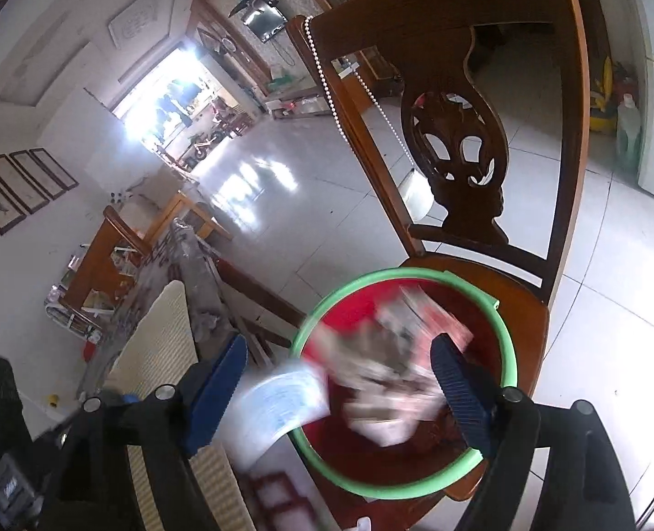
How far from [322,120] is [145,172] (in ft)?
8.16

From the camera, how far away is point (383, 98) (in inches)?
88.85

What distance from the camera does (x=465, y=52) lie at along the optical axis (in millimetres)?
235

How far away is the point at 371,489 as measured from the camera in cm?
18.7

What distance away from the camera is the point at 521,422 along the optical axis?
53 millimetres

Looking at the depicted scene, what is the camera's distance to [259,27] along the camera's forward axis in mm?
2417

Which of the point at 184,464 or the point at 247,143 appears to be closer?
the point at 184,464

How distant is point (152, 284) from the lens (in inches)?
23.35

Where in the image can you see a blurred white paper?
(277,409)

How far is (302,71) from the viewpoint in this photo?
2.86 metres

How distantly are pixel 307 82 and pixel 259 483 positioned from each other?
132.97 inches

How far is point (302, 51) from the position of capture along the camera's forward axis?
14.69 inches

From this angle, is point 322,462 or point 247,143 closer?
point 322,462

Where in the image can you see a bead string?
(323, 79)

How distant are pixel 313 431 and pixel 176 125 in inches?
219.63

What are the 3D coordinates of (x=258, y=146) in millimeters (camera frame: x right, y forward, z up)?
(-919, 3436, 1579)

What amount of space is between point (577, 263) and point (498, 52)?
7.886ft

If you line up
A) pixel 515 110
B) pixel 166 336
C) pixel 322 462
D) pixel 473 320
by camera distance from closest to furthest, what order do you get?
pixel 322 462 < pixel 473 320 < pixel 166 336 < pixel 515 110

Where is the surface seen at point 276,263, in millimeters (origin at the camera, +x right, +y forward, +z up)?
(-310, 1727, 10)
